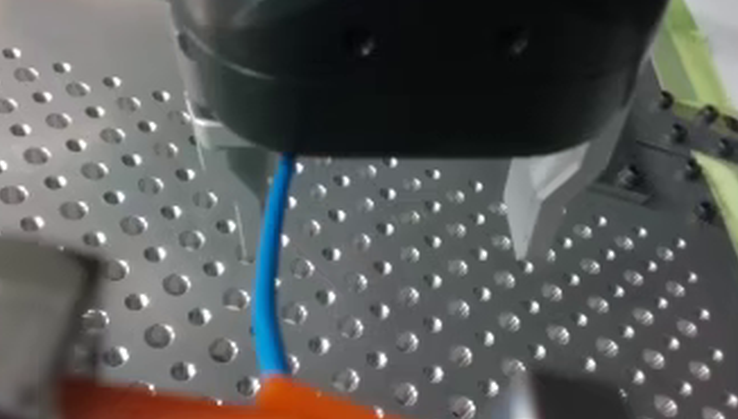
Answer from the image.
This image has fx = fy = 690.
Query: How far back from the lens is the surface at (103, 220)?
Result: 9.1 inches
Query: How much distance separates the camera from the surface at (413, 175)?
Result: 11.7 inches
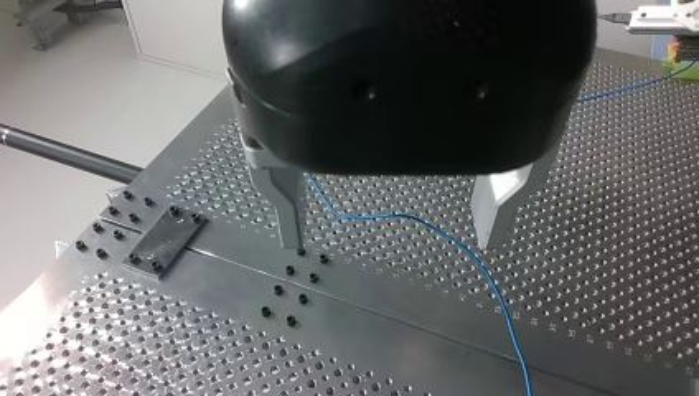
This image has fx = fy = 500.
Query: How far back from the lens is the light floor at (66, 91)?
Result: 75.6 inches
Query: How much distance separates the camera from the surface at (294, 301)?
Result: 21.9 inches
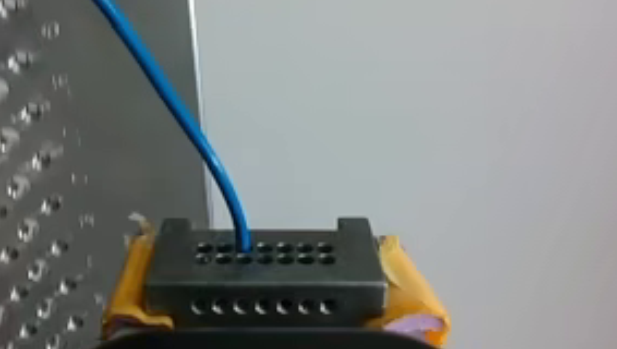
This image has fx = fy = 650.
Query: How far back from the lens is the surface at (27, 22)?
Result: 8.8 inches
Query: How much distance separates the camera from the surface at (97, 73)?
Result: 9.3 inches
